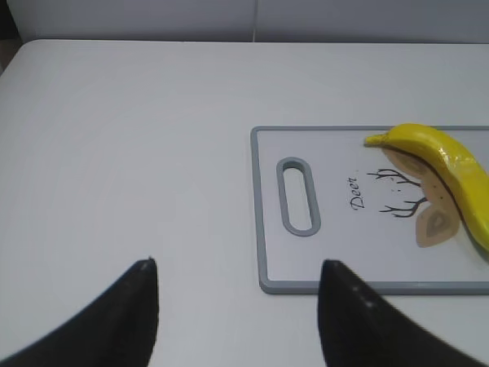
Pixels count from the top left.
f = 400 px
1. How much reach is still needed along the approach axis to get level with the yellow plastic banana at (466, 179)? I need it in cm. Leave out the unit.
29.4
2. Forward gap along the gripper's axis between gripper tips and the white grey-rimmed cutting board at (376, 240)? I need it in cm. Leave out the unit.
26.0
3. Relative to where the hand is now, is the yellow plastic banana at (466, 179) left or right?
right
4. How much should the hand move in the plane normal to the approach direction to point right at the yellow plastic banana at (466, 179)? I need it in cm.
right 24.1, then down 6.9
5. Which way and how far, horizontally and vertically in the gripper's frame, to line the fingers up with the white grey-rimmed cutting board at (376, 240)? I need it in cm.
right 14.4, then down 12.4
